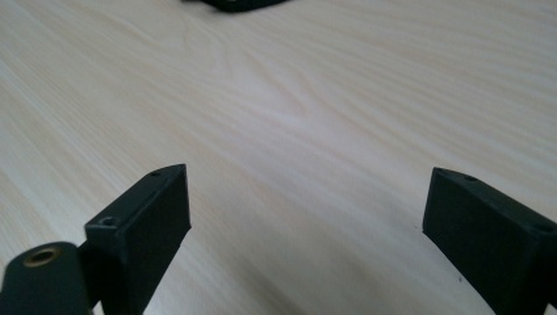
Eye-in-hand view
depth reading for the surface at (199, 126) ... 16.7 centimeters
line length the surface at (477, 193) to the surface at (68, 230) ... 16.7 centimeters
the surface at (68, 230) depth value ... 13.6 centimeters
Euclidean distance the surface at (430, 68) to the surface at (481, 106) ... 4.0 centimeters
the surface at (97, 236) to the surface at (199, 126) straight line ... 11.4 centimeters
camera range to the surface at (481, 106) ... 17.0 centimeters
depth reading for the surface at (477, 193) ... 7.5 centimeters
